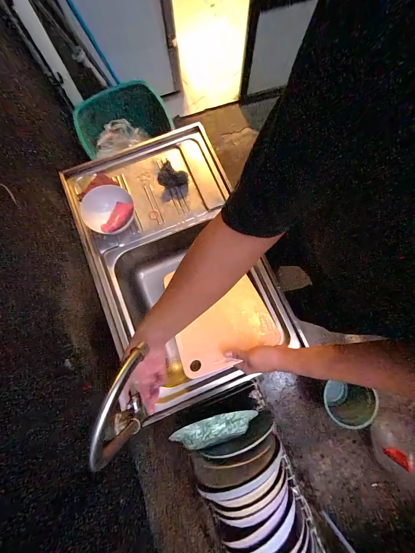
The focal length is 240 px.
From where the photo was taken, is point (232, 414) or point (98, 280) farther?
point (98, 280)

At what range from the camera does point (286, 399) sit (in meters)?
1.332

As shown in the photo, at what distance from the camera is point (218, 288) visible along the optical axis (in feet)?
1.179

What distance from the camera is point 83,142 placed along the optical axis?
107.8 cm

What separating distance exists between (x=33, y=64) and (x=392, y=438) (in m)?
2.302

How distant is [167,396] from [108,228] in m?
0.486

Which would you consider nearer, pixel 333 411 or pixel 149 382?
pixel 149 382

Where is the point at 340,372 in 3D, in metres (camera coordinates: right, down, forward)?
(0.230, 0.167, 0.409)

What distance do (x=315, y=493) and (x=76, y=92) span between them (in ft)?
7.714

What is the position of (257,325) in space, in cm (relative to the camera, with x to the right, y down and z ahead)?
(12.2, 12.2, 58.0)

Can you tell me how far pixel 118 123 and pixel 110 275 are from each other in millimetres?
831

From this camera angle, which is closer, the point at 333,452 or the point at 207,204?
the point at 207,204

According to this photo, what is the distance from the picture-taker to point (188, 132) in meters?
0.772

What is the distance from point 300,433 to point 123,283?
1317mm

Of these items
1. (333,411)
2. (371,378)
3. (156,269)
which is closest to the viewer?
(371,378)

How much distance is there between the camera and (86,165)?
29.34 inches

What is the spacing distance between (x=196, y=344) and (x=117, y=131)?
42.88 inches

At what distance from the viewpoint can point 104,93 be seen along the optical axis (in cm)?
106.0

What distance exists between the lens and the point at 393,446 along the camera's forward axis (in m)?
1.151

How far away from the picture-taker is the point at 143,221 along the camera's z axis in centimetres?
72.7

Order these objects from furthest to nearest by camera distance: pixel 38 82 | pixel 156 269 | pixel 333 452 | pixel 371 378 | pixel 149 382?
pixel 333 452 → pixel 38 82 → pixel 156 269 → pixel 149 382 → pixel 371 378

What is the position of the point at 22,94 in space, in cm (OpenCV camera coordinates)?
(-79.5, -78.2, 101.5)

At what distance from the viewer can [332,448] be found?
4.430 ft
